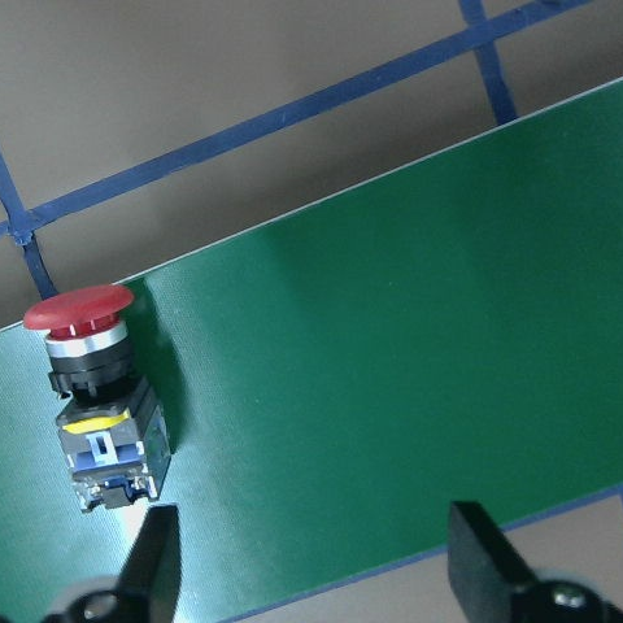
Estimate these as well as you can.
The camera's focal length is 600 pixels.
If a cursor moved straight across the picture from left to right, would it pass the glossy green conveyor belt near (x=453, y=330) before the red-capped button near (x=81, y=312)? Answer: no
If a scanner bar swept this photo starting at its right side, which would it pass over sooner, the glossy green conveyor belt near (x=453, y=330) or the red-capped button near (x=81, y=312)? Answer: the glossy green conveyor belt
